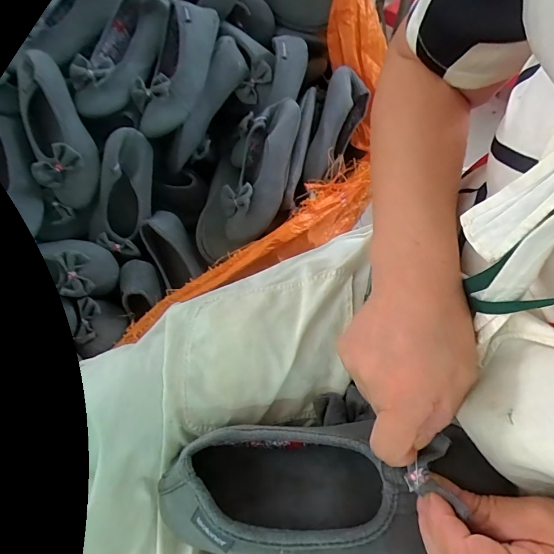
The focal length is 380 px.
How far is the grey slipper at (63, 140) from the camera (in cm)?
60.2
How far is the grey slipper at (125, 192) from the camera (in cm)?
63.3
